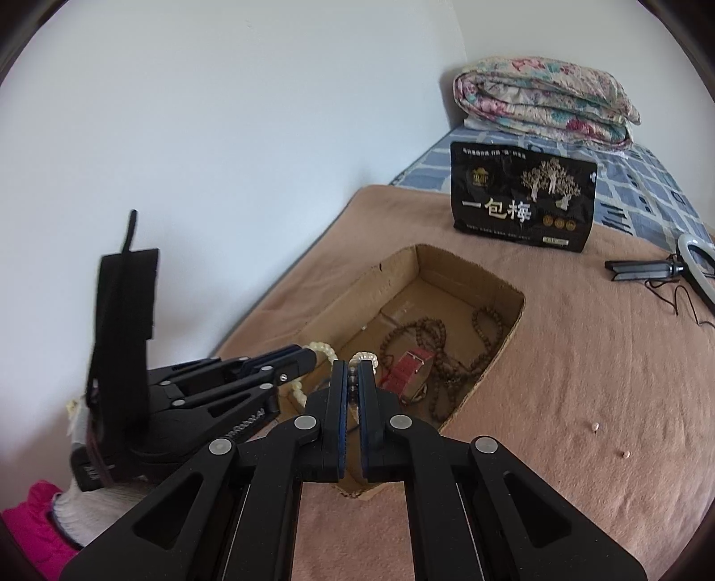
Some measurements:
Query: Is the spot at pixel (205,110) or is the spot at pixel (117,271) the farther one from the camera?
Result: spot at pixel (205,110)
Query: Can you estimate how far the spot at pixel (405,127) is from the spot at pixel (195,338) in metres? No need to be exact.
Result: 0.73
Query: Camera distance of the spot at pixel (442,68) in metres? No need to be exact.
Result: 0.74
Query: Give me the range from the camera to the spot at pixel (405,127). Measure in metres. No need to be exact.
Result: 0.66
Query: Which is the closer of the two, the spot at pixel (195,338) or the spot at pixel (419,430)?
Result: spot at pixel (419,430)
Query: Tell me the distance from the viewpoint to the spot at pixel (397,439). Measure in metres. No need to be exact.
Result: 0.07
